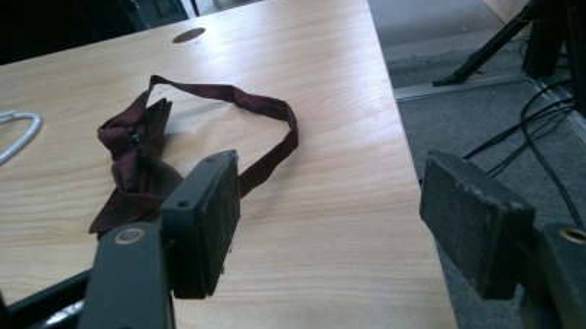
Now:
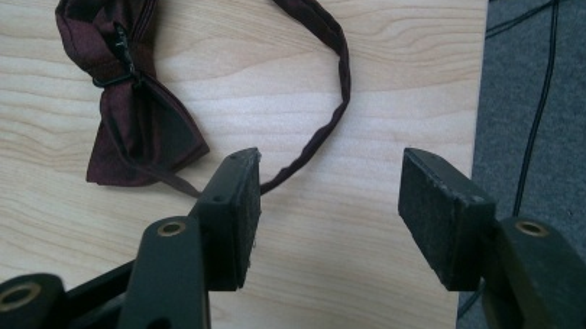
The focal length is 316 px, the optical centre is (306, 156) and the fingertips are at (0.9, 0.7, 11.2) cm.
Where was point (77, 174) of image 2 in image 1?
[83, 242]
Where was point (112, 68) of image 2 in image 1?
[126, 144]
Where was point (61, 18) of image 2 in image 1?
[101, 128]
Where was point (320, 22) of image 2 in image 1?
[274, 107]
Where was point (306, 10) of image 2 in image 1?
[263, 105]
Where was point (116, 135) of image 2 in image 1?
[119, 181]
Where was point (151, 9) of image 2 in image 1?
[160, 126]
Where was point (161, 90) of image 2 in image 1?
[158, 162]
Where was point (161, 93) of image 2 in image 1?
[158, 163]
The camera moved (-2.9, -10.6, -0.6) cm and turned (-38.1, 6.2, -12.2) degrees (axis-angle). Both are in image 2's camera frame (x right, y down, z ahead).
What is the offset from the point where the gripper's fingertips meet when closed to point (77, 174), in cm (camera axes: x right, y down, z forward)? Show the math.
In image 1: (83, 242)
Lens distortion: small
Without the rotation = (83, 242) rotated by (38.1, -6.2, 12.2) degrees = (8, -45)
Disparity in y = -45 - 174 = -219 px
Pixels from centre = -45 - 156 = -201 px
Depth = (focal length * move down - pixels from centre * move ahead) / disparity = (316 * (-10.6) - (-201) * (-0.6)) / (-219) = (-3349.6 - 120.6) / (-219) = -3470.2 / (-219) = 15.8 cm
Right of the camera = (x - centre x) * depth / focal length = (77 - 306) * 15.8 / 316 = -11.5 cm
Down from the camera = (y - centre y) * depth / focal length = (174 - 156) * 15.8 / 316 = 0.9 cm
From the fingertips = (right, down, depth) - fingertips = (-11.5, 0.9, 15.8) - (0.9, 0.7, 11.2) = (-12.4, 0.2, 4.6) cm
If I closed now, would that point be between the fingertips? no
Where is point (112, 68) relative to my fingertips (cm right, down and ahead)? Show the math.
In image 1: (126, 144)
Lens distortion: small
Without the rotation = (126, 144) rotated by (38.1, -6.2, 12.2) degrees = (32, -197)
Disparity in y = -197 - 68 = -265 px
Pixels from centre = -197 - 156 = -353 px
Depth = (focal length * move down - pixels from centre * move ahead) / disparity = (316 * (-10.6) - (-353) * (-0.6)) / (-265) = (-3349.6 - 211.8) / (-265) = -3561.4 / (-265) = 13.4 cm
Right of the camera = (x - centre x) * depth / focal length = (112 - 306) * 13.4 / 316 = -8.2 cm
Down from the camera = (y - centre y) * depth / focal length = (68 - 156) * 13.4 / 316 = -3.7 cm
From the fingertips = (right, down, depth) - fingertips = (-8.2, -3.7, 13.4) - (0.9, 0.7, 11.2) = (-9.1, -4.4, 2.2) cm
If I closed now, would that point be between the fingertips? no
